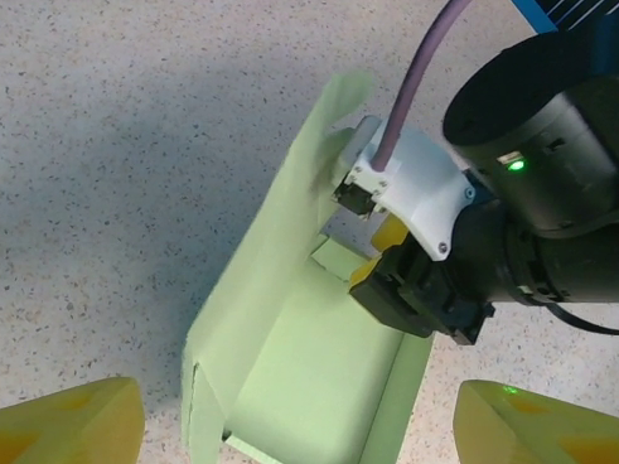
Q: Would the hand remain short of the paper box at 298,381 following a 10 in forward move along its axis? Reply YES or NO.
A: NO
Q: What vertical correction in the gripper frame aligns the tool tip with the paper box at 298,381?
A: 7.2 in down
